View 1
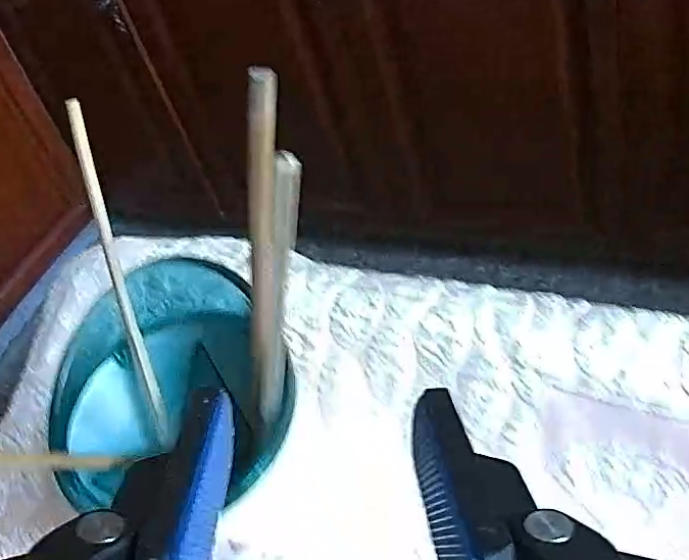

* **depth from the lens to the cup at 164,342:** 30 cm
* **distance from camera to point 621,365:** 29 cm
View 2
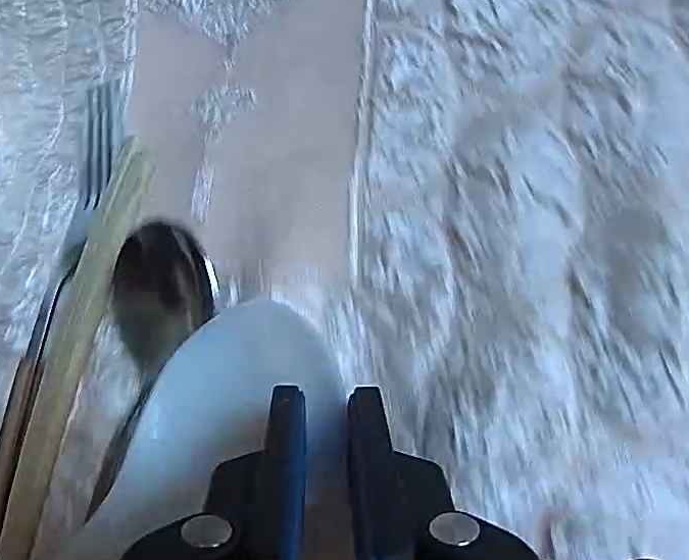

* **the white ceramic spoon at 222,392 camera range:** 14 cm
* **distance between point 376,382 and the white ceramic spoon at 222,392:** 4 cm
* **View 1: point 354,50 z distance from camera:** 90 cm
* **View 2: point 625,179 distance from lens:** 12 cm
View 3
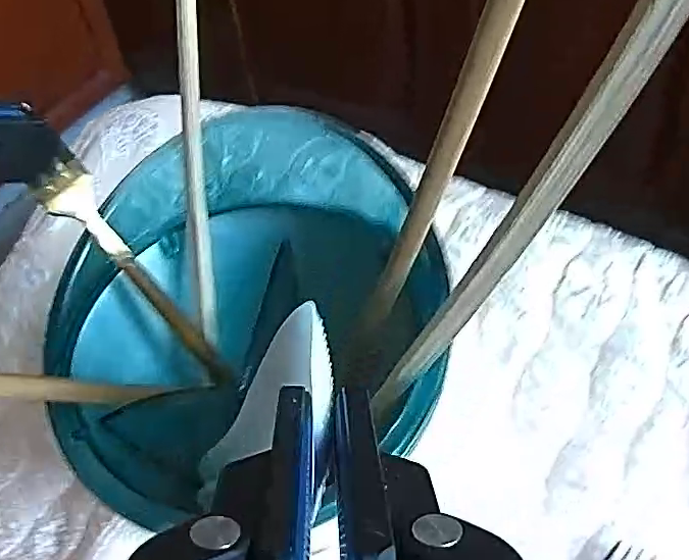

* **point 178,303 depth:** 21 cm
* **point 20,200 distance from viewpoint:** 123 cm
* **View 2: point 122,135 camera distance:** 20 cm
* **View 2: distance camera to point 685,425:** 10 cm
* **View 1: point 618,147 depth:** 84 cm
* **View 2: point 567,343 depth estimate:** 11 cm
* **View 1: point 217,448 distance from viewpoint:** 11 cm
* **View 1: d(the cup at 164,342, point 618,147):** 76 cm
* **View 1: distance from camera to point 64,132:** 134 cm
